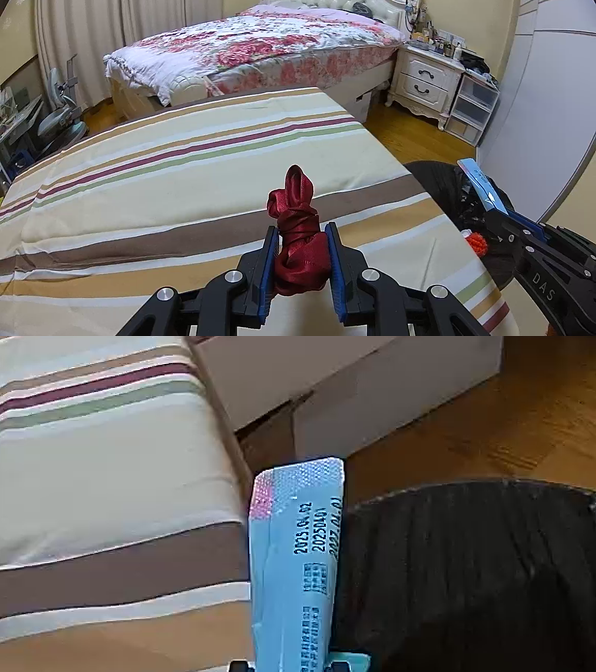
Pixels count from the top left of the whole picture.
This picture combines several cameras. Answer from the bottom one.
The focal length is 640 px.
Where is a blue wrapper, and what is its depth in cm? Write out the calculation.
Position in the image: (297, 607)
Endpoints: (252, 631), (330, 635)
Size in the image = sqrt((330 - 252)^2 + (635 - 631)^2) = 78 px
Real size: about 1.6 cm
Depth = focal length * real size / size in the image = 640 * 1.6 / 78 = 13.1 cm
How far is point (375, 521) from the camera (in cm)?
33.9
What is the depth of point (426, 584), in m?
0.338
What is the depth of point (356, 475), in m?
1.232
